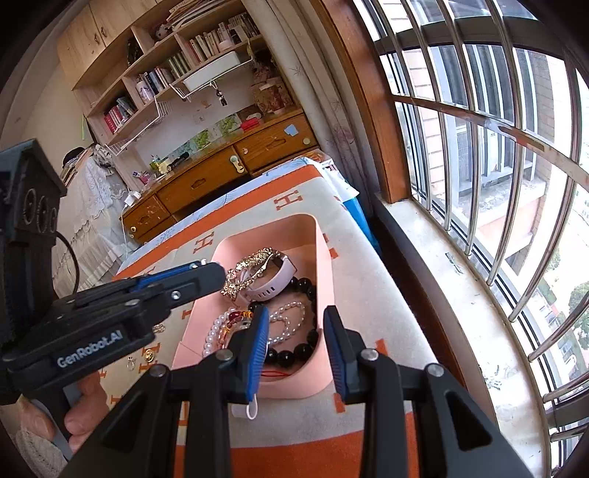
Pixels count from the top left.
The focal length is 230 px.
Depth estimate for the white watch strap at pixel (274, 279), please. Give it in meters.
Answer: Approximately 0.204 meters
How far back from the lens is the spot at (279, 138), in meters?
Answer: Approximately 0.875 meters
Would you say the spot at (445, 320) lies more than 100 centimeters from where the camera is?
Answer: No
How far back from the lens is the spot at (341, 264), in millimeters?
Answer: Approximately 227 millimeters
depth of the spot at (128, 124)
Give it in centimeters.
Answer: Approximately 90.8 centimeters
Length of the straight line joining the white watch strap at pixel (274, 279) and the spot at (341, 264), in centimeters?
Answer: Approximately 7.2 centimeters
